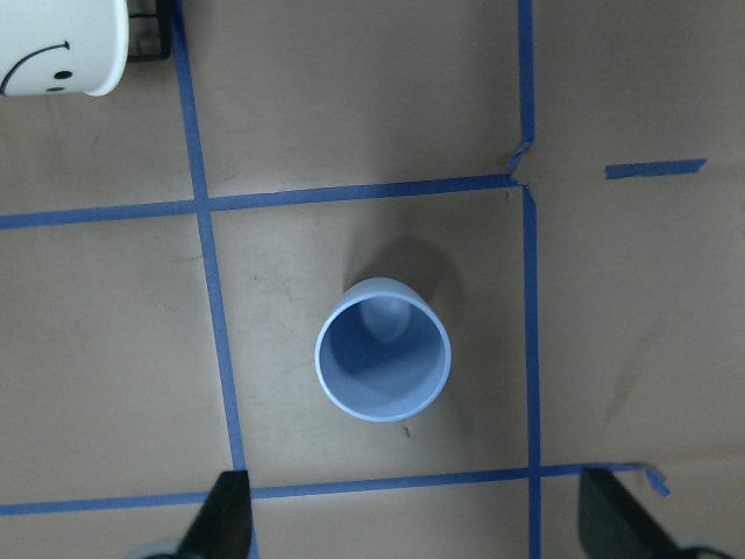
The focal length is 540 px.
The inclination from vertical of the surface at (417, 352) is 8°.
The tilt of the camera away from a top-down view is 12°.
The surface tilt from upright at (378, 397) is 5°.
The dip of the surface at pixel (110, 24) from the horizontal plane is 29°.
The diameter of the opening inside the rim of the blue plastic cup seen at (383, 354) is 73 mm.
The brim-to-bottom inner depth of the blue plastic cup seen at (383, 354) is 100 mm.
